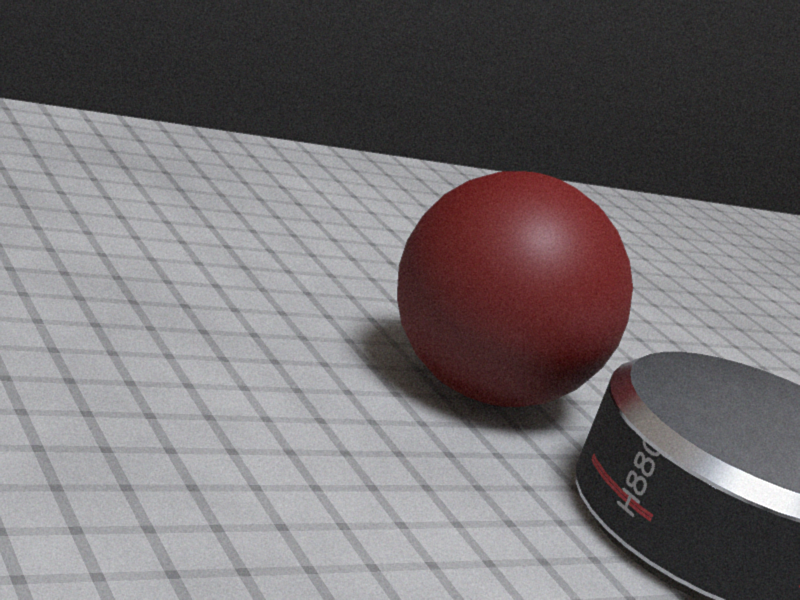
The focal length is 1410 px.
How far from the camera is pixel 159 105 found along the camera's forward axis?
2.183 ft

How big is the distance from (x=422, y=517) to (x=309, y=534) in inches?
1.33

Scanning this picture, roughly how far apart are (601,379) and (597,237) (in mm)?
84

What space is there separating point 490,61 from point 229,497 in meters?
0.461

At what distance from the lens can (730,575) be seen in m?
0.331

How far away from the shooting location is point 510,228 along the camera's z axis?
0.373 metres

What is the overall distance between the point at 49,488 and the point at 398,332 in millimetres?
159

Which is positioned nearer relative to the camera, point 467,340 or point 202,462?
point 202,462

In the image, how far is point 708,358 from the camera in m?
0.393

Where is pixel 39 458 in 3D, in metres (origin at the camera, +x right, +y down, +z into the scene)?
(-0.079, 0.035, 0.309)

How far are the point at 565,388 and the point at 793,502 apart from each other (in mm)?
81

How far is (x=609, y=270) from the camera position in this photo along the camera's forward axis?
0.379 metres

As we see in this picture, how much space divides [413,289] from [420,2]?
0.350 metres

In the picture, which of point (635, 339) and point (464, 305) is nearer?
point (464, 305)

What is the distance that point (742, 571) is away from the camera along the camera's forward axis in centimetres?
33.0

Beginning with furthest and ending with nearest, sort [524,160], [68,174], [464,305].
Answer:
[524,160] → [68,174] → [464,305]

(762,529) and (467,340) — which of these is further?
(467,340)

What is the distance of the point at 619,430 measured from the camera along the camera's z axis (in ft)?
1.147

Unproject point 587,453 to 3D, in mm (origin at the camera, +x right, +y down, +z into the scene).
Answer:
(48, 40, 365)

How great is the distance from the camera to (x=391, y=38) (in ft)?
2.314

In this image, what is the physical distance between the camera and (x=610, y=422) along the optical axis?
0.354 m

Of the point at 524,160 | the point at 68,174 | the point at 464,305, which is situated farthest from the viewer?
the point at 524,160

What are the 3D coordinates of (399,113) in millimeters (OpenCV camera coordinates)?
(0, -96, 728)
